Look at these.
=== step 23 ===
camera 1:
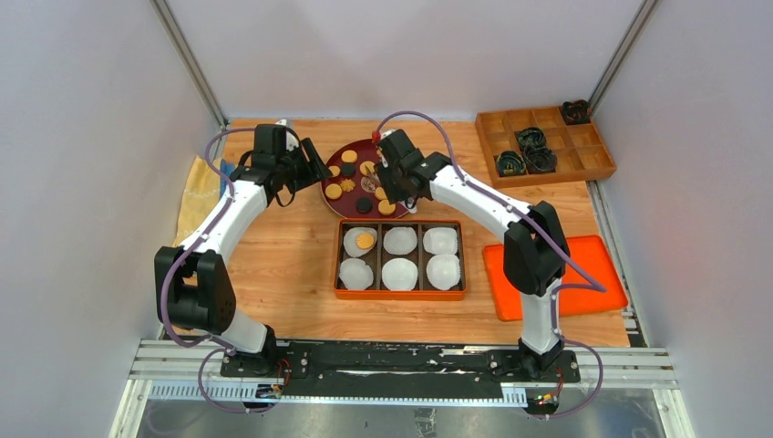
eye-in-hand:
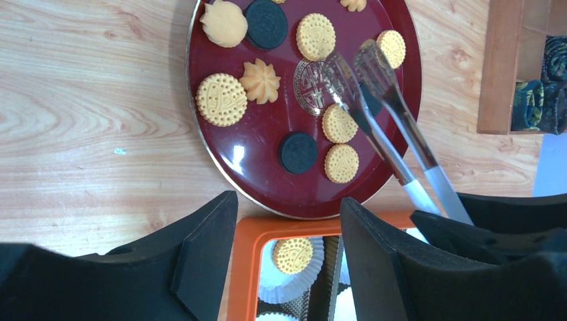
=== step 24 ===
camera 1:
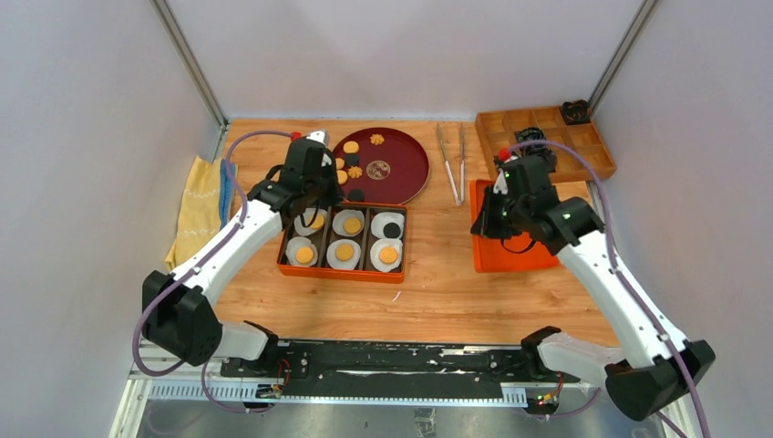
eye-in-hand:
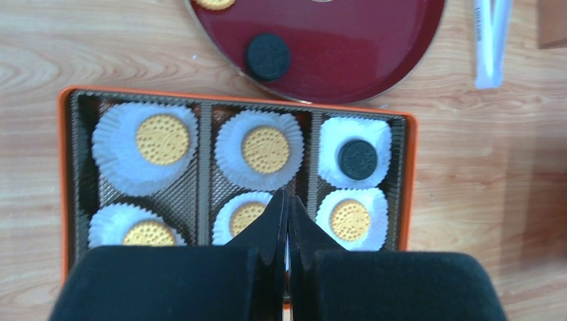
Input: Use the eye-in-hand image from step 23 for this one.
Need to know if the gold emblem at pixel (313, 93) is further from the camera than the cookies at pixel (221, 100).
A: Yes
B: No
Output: A
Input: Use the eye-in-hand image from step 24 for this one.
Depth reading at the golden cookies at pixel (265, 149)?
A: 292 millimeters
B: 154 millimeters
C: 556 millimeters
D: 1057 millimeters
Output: A
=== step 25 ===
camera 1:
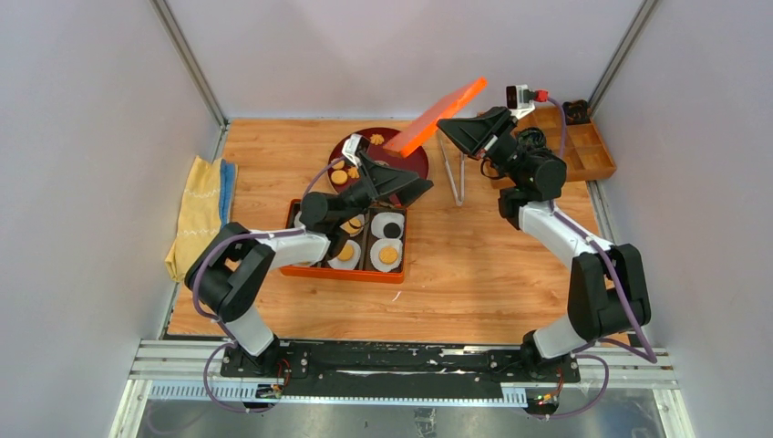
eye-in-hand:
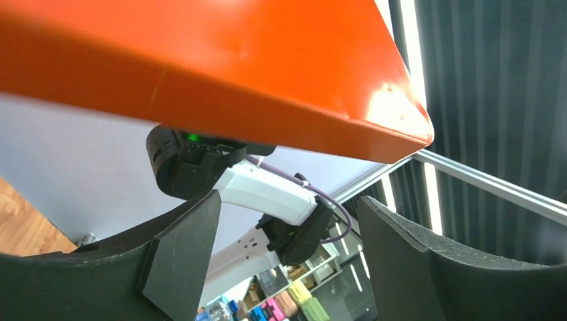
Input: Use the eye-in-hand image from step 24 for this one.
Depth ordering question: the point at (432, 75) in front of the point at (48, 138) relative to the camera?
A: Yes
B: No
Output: B
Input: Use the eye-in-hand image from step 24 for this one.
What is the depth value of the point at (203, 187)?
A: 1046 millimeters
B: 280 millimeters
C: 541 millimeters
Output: B
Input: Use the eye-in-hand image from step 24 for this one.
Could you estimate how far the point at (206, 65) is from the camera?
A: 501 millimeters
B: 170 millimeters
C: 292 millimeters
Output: C
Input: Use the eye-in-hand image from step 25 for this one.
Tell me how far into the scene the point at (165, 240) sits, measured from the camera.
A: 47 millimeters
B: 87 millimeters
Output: B
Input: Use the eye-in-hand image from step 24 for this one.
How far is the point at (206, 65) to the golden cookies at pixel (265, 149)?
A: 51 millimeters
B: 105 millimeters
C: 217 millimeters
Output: B
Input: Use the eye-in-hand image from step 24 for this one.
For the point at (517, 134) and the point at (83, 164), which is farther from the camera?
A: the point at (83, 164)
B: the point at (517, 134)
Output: B
